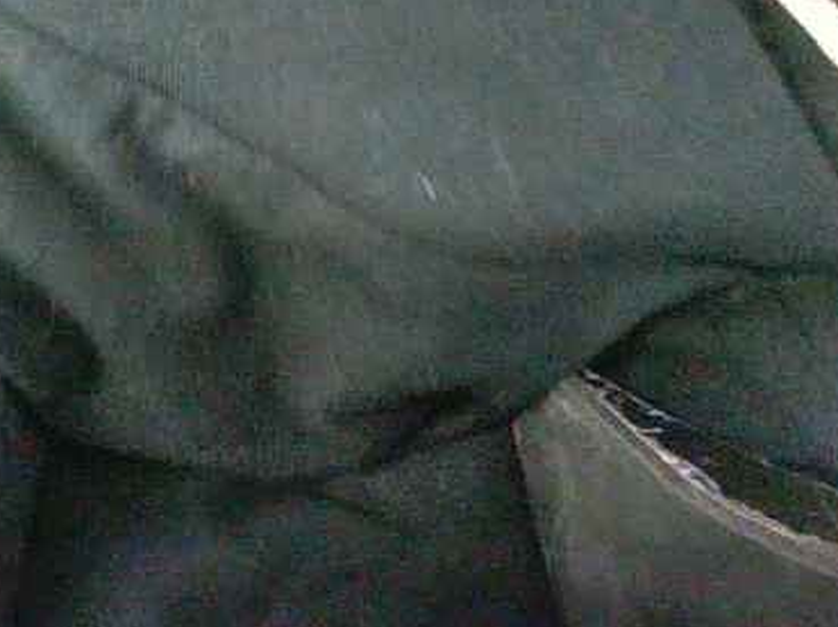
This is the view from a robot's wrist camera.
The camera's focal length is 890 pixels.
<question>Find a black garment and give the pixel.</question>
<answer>x=246, y=42</answer>
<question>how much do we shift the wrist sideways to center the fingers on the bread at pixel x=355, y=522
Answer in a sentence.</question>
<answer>I can't spot any bread.</answer>
